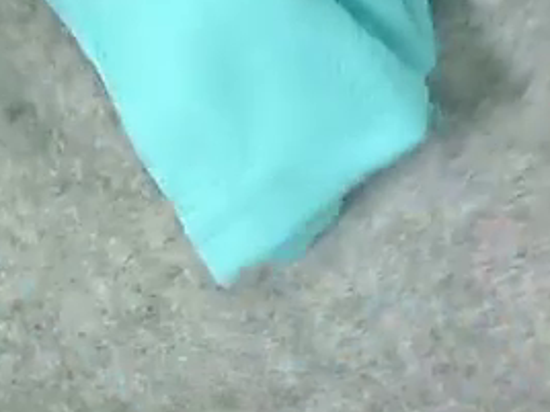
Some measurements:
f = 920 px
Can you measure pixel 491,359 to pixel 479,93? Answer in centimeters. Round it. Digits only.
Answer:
6
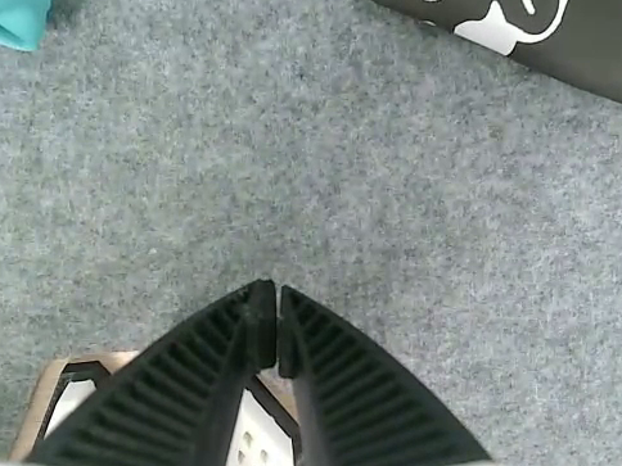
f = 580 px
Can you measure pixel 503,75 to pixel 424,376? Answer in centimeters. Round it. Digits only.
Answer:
13
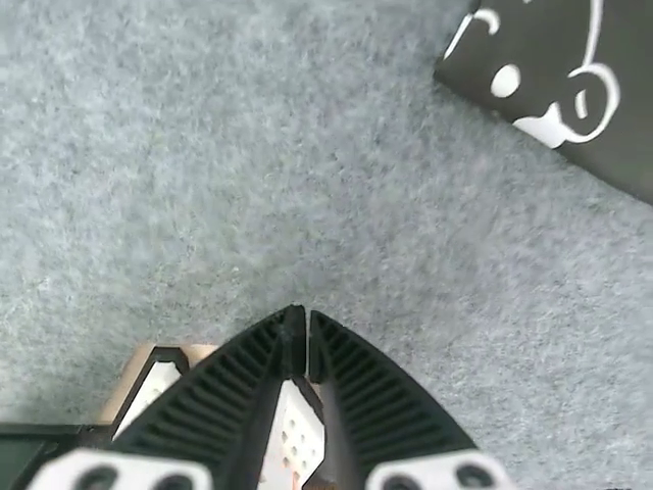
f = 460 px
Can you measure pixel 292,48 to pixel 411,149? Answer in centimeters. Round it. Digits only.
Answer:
6
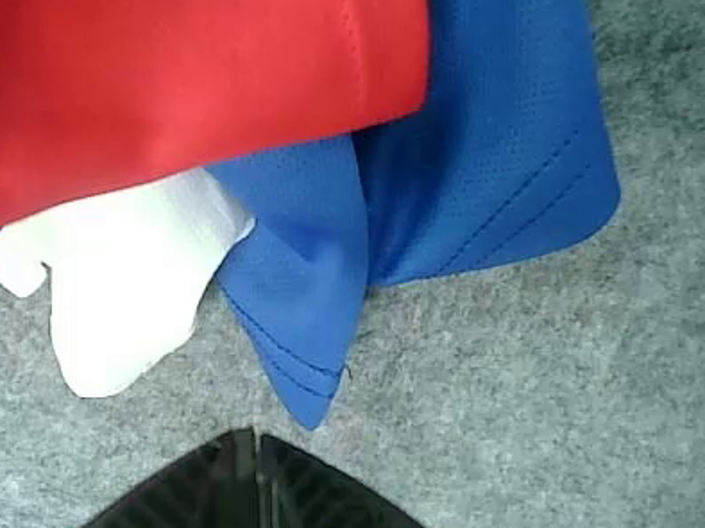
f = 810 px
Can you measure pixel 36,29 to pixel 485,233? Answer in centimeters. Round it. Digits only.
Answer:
10
